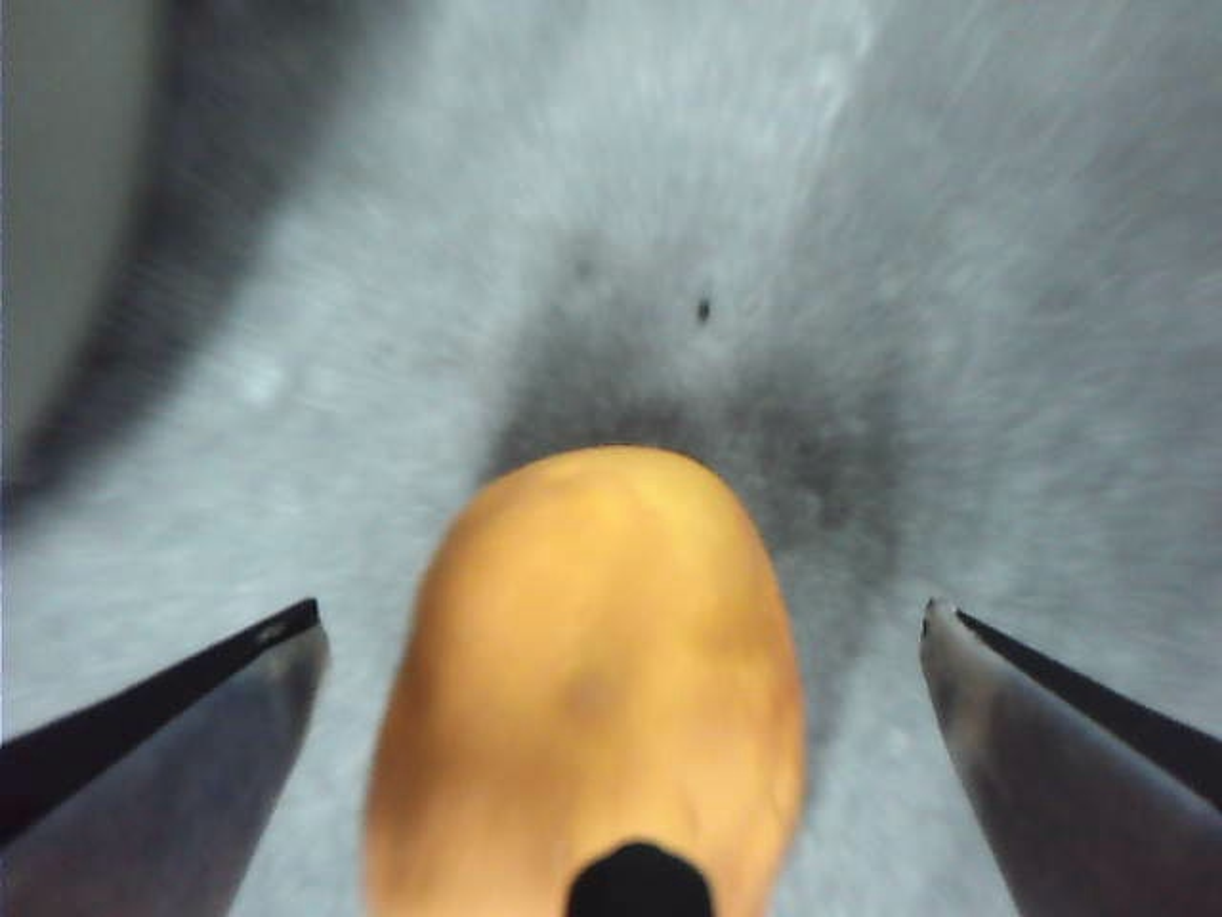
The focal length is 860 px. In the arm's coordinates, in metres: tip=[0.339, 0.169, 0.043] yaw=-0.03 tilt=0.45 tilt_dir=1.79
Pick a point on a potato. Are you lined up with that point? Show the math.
Potato: pixel (594, 669)
Where the gripper would land: (625, 622)
Error right in the picture ≈ 0.000 m
Error up in the picture ≈ -0.001 m
Picture right, in the arm's axes = (cos(yaw), sin(yaw)) = (cos(-0.03), sin(-0.03)) = (1.000, -0.030)
Picture up, in the arm's axes = (-sin(yaw), cos(yaw)) = (0.030, 1.000)
Move = error right × picture right + error up × picture up = 0.000 × (1.000, -0.030) + (-0.001) × (0.030, 1.000) = (0.000, -0.001) m
New position = tip + move = (0.339, 0.169) + (0.000, -0.001) = (0.339, 0.168) m
Distance to move = √(0.000² + (-0.001)²) = 0.001 m
Lined up (within 0.02 m)? 0.001 < 0.02, so yes
